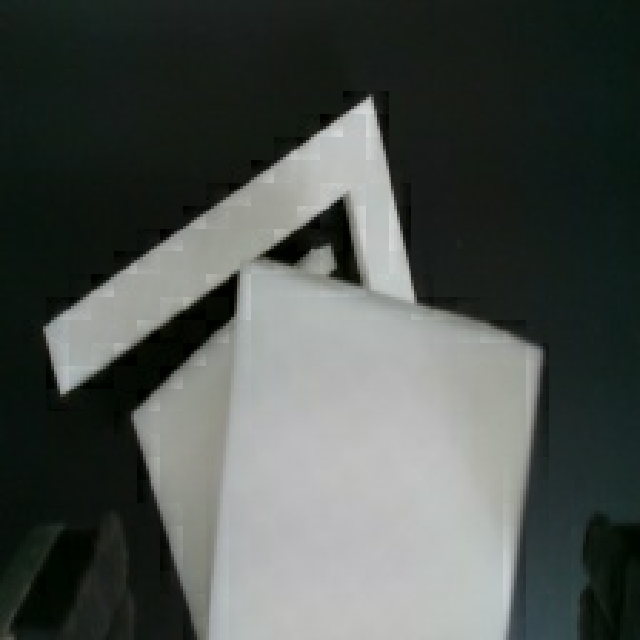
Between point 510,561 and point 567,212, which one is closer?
point 510,561

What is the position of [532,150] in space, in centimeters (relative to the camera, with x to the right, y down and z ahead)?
(11.8, -5.3, 25.8)

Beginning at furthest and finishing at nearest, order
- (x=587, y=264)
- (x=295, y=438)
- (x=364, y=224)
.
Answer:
(x=587, y=264) > (x=364, y=224) > (x=295, y=438)

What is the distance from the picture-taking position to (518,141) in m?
0.257

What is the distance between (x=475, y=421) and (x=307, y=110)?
0.181 m

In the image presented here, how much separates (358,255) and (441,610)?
0.150 m

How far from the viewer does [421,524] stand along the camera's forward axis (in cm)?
9.0

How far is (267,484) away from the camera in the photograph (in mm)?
88

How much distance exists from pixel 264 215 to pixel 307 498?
0.147m

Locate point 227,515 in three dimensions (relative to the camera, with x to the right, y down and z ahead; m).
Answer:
(-0.019, 0.022, 0.088)

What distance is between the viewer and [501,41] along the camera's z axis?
253 mm

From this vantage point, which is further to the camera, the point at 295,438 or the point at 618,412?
the point at 618,412

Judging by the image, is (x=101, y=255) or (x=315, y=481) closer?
(x=315, y=481)

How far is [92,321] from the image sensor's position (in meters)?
0.217

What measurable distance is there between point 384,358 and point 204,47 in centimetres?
19.4

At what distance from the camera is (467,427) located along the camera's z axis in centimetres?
8.9

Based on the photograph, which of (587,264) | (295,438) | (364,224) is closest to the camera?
(295,438)

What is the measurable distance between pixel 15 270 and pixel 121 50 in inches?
3.44

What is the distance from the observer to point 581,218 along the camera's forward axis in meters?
0.262

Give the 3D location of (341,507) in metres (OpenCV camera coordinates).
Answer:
(0.003, 0.021, 0.089)

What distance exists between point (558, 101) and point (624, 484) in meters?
0.134

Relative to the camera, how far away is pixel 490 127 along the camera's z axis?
25.5 centimetres

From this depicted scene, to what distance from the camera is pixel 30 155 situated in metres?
0.241
